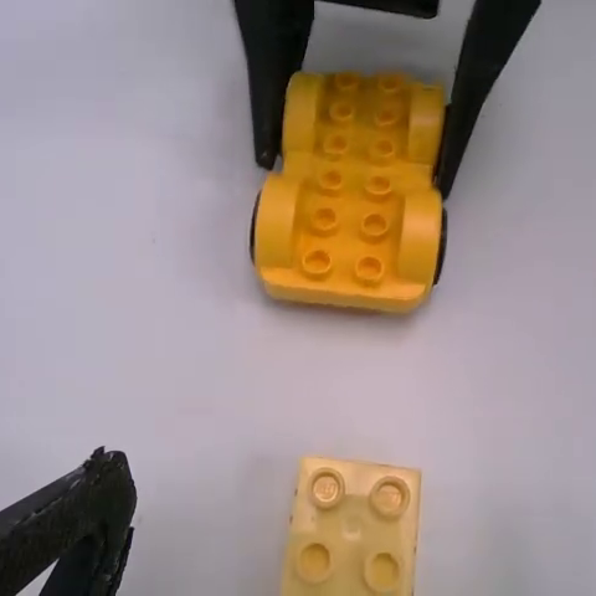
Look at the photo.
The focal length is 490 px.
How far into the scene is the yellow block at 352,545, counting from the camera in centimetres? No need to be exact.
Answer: roughly 12 centimetres
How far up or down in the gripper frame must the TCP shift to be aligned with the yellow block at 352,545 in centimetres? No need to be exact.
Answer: down 3 centimetres
